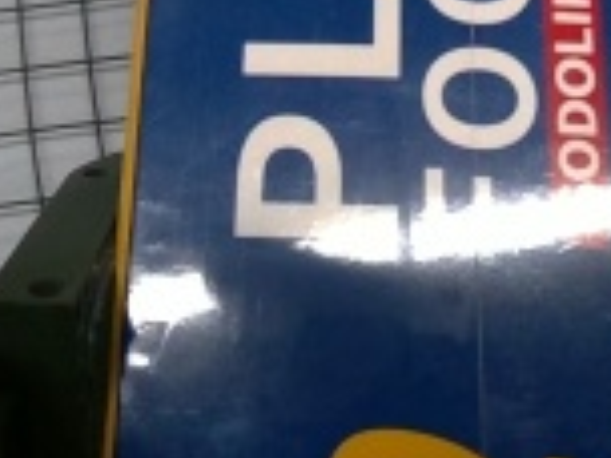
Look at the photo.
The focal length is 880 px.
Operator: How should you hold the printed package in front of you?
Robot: Gently, to avoid denting it
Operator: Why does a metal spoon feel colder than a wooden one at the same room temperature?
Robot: Metal conducts heat away from your skin faster than wood does.
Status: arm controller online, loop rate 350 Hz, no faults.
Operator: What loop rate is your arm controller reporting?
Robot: The arm controller is reporting a loop rate of 350 Hz.
Operator: Range to pixel (440,106)? (Unit: centimetres) Return JSON.
Robot: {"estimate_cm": 7.7}
Operator: Check whether the distance from the camera to the long blue plastic-wrap box at (436,202) is below 18 centimeters. Return JSON.
Robot: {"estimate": true}
Operator: Could you estimate how far pixel (408,411) is from the camera? (Unit: centimetres) Return JSON.
Robot: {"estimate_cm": 7.2}
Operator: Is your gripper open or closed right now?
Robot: Can't tell from this view
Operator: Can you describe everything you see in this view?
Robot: A glossy blue surface with large white letters fills most of the view, with bright glare across it, a red strip at the right and a yellow edge at the left. Beside it on the left is a dark part with round holes. Behind that is a pale background crossed by dark grid lines.
